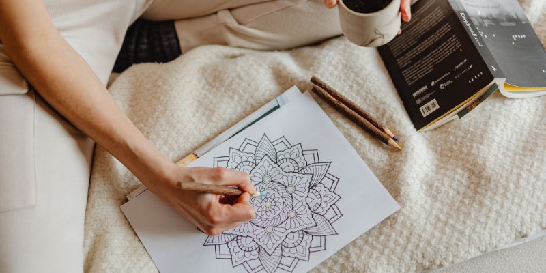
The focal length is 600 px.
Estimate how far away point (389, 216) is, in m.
0.869
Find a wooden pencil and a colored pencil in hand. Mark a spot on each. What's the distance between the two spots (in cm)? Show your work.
Wooden pencil: at (355, 117), depth ≈ 92.3 cm
Colored pencil in hand: at (213, 189), depth ≈ 77.4 cm
Gap in the image plane ≈ 22.5 cm
Depth gap = 92.3 - 77.4 = 14.9 cm
Straight-line distance = sqrt(gap in the image plane^2 + depth gap^2) = sqrt(22.5^2 + 14.9^2) = 27.0 cm
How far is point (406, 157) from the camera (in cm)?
90.1
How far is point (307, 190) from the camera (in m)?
0.893
